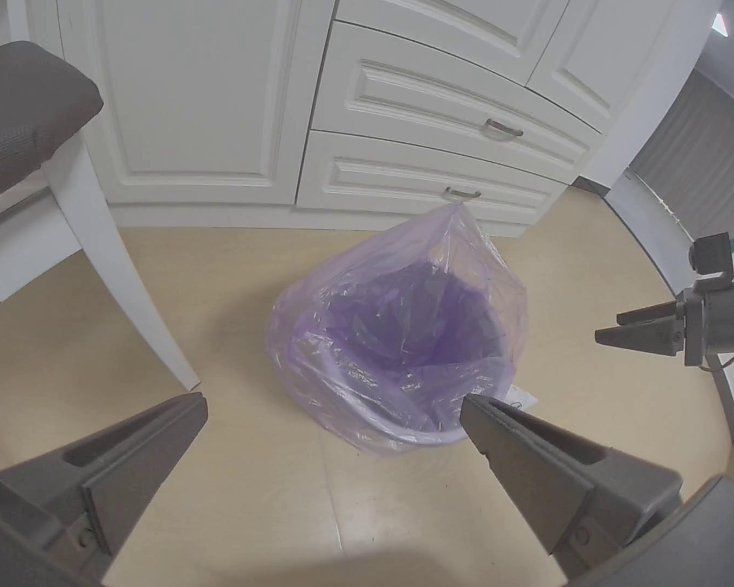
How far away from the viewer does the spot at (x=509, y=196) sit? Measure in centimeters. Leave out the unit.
71.4
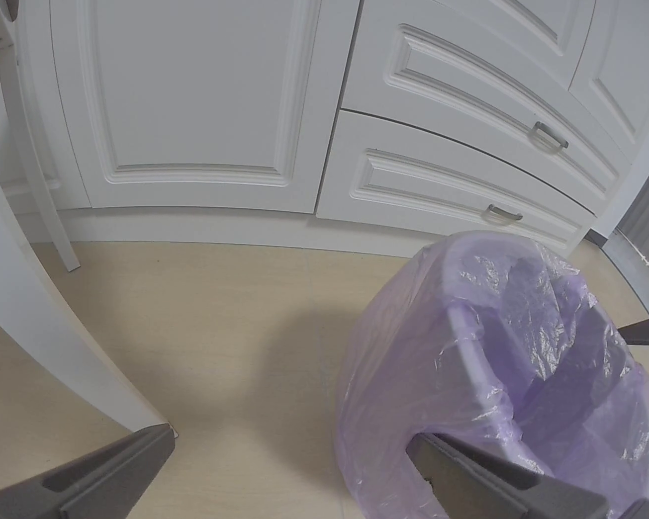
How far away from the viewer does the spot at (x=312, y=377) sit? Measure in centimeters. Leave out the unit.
31.5
